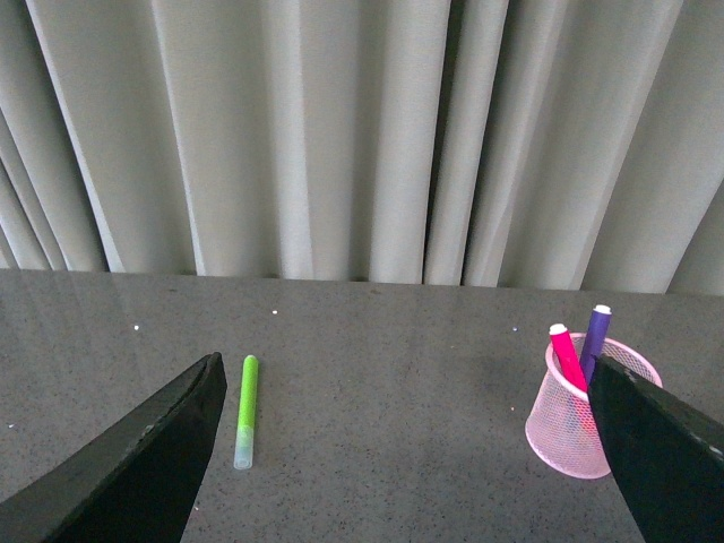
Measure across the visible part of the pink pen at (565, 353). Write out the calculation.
Actual size ≈ 5.3 cm
Edge pixels: (555, 325), (577, 387)
Size in pixels = √((577 − 555)² + (387 − 325)²) = 66 px
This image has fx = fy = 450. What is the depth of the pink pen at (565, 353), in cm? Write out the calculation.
Distance = focal length × actual size / size in pixels = 450 × 5.3 / 66 = 36.1 cm
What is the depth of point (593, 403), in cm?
9.9
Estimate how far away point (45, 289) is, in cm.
61.2
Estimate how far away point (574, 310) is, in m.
0.630
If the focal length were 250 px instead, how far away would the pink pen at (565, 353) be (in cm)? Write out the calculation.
Distance = focal length × actual size / size in pixels = 250 × 5.3 / 66 = 20.1 cm
